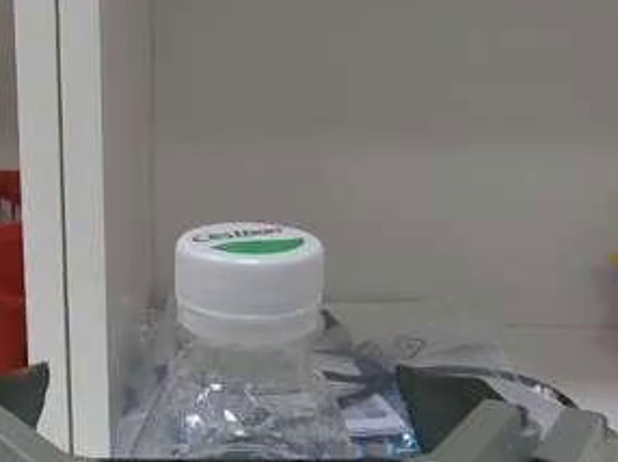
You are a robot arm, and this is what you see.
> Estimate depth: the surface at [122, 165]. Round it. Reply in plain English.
The surface at [122, 165] is at a depth of 44 cm.
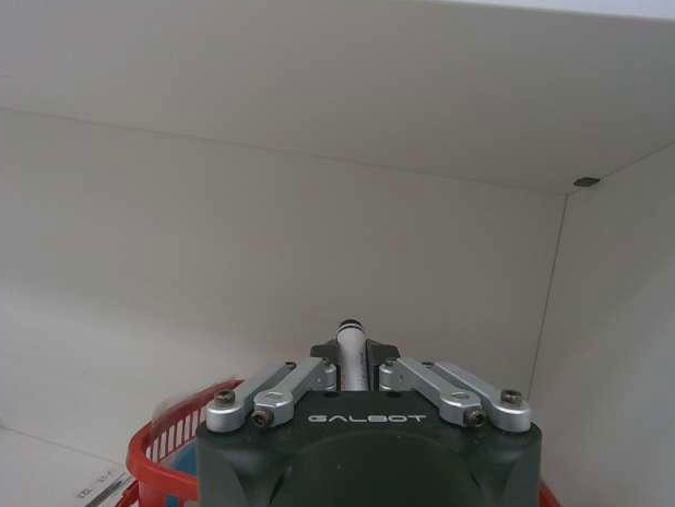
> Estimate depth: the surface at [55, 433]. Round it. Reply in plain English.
The surface at [55, 433] is at a depth of 44 cm.
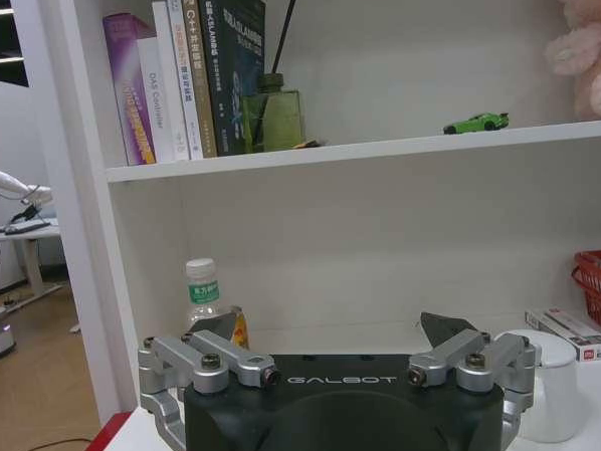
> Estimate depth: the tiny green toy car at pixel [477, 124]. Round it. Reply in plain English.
The tiny green toy car at pixel [477, 124] is at a depth of 51 cm.
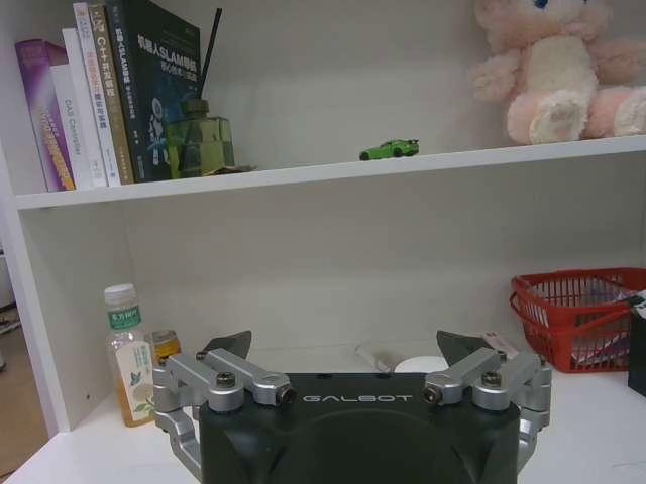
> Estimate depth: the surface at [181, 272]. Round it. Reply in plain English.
The surface at [181, 272] is at a depth of 78 cm.
